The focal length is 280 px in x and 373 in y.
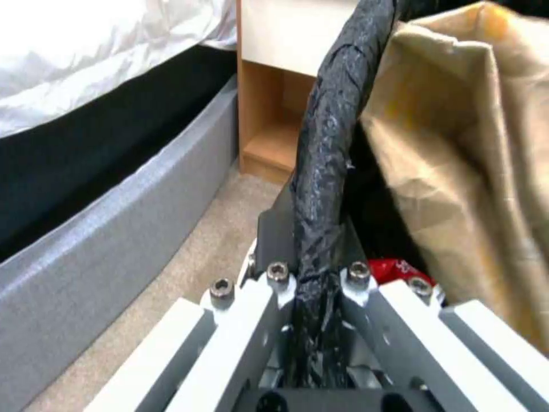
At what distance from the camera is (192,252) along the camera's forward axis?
694 mm

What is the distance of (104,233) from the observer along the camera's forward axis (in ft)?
1.570

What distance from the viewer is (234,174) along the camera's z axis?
0.899 metres

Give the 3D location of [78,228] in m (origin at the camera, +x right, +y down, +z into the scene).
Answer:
(-0.321, 0.029, 0.451)

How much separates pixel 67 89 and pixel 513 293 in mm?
508

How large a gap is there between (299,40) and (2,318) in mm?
660

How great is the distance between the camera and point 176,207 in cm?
64.0

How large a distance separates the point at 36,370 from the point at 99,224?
0.202 m

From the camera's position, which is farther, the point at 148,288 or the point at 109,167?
the point at 148,288

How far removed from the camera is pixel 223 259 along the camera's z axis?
686 mm

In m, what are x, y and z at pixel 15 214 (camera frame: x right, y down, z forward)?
(-0.388, 0.011, 0.413)

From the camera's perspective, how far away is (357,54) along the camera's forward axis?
4.44 inches

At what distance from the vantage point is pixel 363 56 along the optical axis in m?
0.113

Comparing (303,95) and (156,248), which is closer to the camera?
(156,248)

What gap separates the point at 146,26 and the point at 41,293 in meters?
0.365

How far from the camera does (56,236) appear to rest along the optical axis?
0.434 metres

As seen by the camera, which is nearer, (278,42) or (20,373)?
(20,373)

